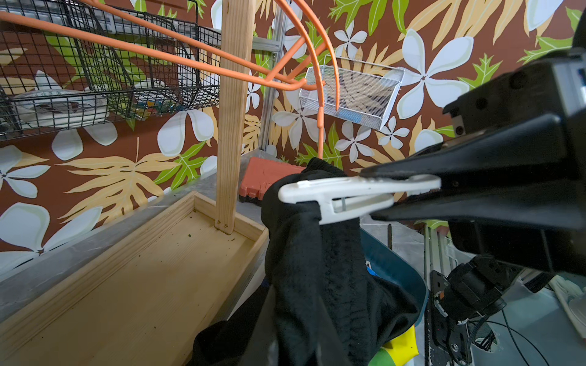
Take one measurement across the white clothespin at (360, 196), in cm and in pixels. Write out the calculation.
Actual size ~ 2.0 cm
Edge pixels: (358, 176), (362, 216)
Apparent size = sqrt((362 - 358)**2 + (216 - 176)**2) = 40 px
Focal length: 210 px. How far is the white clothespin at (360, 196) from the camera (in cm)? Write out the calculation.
Depth = focal length * actual size / apparent size = 210 * 2.0 / 40 = 10.5 cm
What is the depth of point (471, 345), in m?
0.449
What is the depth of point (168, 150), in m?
0.567
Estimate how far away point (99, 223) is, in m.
0.489
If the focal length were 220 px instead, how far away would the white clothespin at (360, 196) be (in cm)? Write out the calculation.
Depth = focal length * actual size / apparent size = 220 * 2.0 / 40 = 11.0 cm
